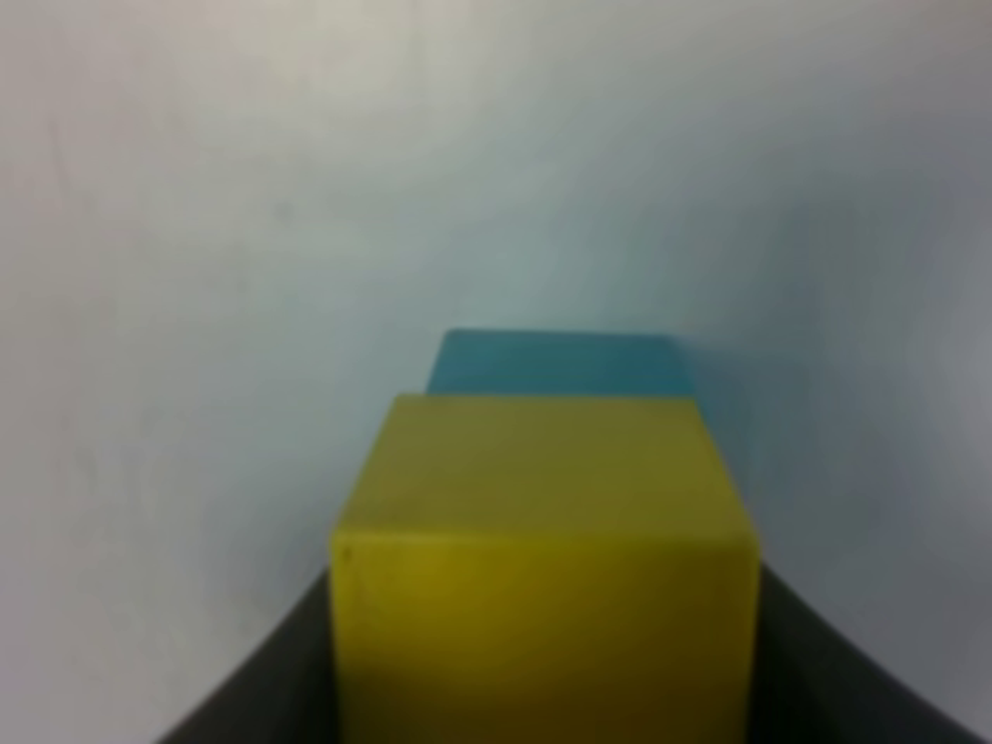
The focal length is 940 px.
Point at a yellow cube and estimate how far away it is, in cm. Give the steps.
Position in the image: (543, 560)
Endpoints: (332, 569), (758, 569)
Apparent span = 758 - 332 = 426 px
True span ≈ 4.3 cm
Depth = focal length × true span / apparent span = 940 × 4.3 / 426 = 9.5 cm
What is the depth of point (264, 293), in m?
0.166
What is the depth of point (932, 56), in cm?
15.5
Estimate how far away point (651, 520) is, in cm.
9.7
